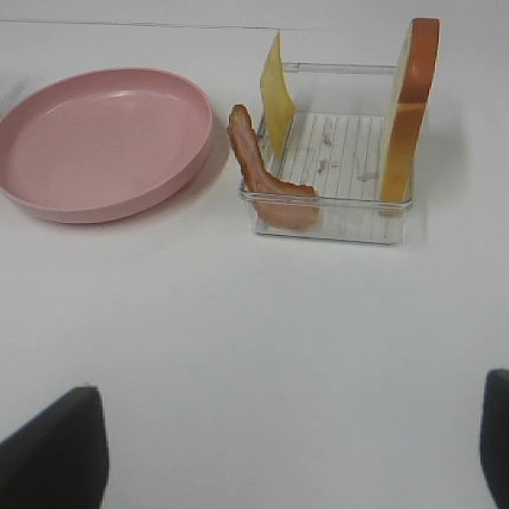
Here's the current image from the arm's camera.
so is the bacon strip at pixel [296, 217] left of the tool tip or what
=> No
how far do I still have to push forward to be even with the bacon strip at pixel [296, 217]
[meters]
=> 0.347 m
